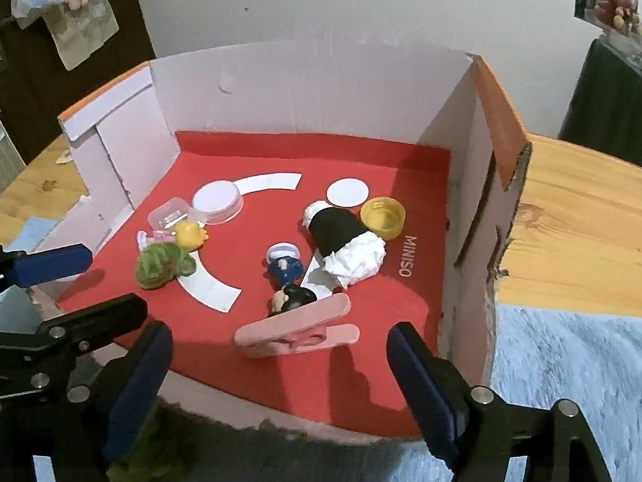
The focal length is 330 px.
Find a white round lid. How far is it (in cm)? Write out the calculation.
Position in the image: (216, 196)
Edge pixels: (192, 204), (238, 189)
Size in the image = √((238 - 192)² + (204 - 189)²) = 48 px
Actual size ≈ 3.8 cm
Distance from the camera = focal length × actual size / size in the image = 330 × 3.8 / 48 = 26.1 cm
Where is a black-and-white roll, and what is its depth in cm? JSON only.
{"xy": [353, 252], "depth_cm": 18.3}
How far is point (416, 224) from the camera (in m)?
0.216
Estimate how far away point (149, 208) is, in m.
0.284
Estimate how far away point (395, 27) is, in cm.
93.9
